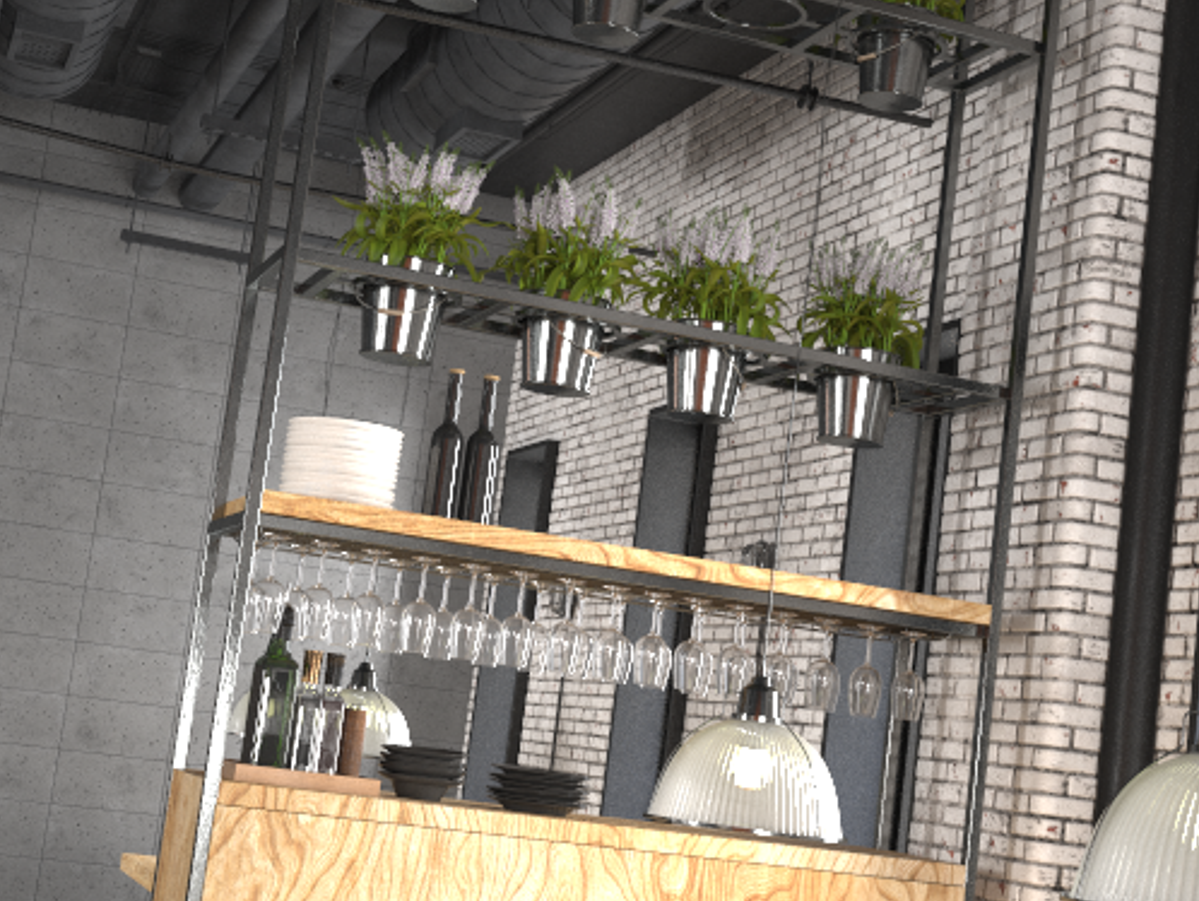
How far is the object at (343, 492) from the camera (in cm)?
616.6
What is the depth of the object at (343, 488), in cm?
617.2
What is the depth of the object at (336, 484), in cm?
617.4
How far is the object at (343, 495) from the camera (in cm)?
617.0
